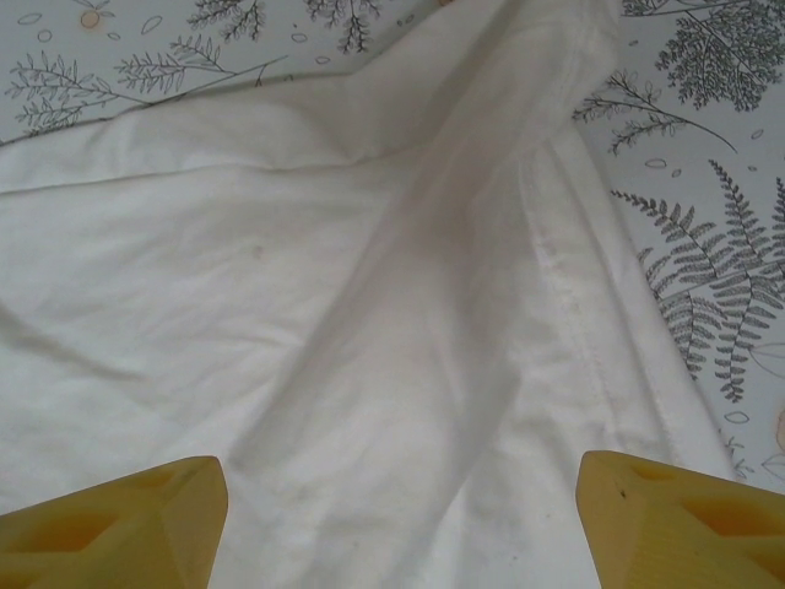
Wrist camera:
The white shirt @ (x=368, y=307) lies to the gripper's left.
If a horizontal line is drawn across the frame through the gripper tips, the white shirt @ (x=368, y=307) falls above it.
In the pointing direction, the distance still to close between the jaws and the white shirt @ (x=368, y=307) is 11.2cm.
